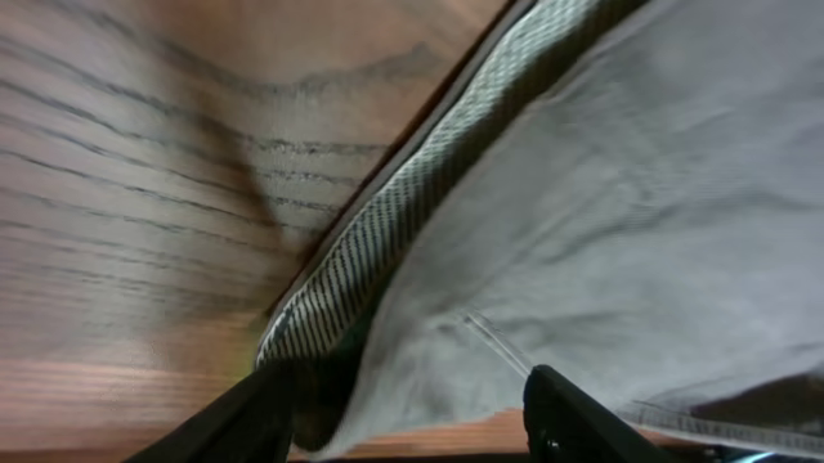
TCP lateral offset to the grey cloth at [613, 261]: Right by 6 cm.
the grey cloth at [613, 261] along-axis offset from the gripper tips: 3 cm.
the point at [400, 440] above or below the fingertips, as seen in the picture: Below.
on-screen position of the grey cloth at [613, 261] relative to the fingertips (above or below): Above.
